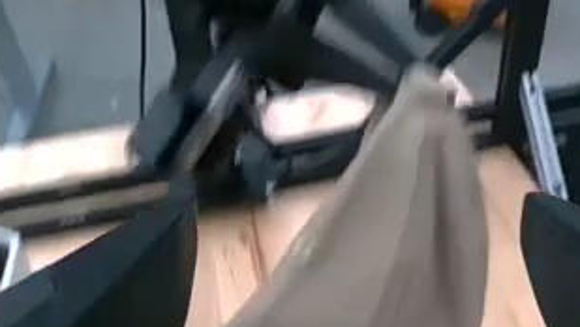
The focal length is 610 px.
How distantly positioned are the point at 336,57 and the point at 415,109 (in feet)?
0.141

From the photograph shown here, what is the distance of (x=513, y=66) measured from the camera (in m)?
0.687

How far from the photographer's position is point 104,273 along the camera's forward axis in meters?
0.075

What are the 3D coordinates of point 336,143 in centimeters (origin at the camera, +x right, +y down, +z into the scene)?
(5.8, -2.5, 74.5)

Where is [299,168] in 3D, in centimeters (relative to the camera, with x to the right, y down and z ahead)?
(1.2, 0.4, 74.3)

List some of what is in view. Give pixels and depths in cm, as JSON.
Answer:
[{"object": "hanging hat", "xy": [389, 247], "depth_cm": 21.2}]

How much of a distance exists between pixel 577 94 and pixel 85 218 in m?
0.650

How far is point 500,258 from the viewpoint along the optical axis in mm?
639

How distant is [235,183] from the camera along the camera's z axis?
724 millimetres

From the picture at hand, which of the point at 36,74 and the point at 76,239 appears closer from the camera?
the point at 76,239

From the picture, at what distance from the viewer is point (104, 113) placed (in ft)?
7.938

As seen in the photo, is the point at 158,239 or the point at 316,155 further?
the point at 316,155

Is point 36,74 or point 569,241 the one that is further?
point 36,74

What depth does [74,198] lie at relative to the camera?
75.1cm

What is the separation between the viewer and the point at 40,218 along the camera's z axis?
731 mm

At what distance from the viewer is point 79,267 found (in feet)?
0.253

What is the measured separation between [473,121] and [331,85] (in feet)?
1.925
